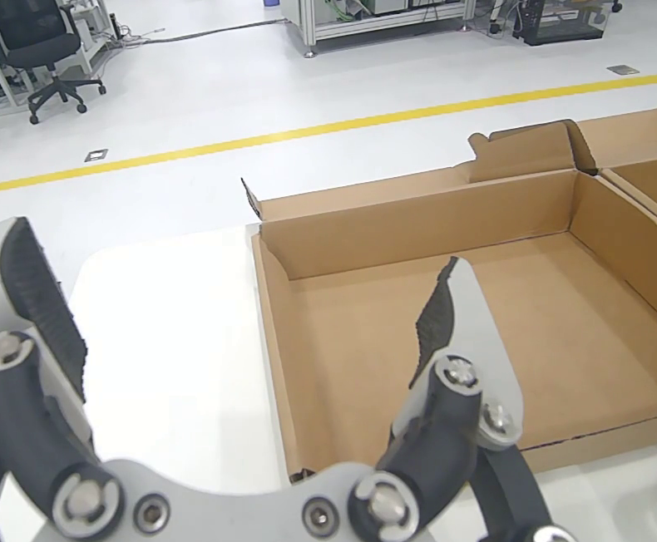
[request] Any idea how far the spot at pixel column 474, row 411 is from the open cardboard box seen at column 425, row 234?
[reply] 351 mm
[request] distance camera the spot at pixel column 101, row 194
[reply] 1750 mm
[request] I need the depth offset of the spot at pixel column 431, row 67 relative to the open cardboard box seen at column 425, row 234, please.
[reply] 2102 mm
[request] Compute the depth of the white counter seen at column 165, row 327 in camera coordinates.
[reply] 375 mm
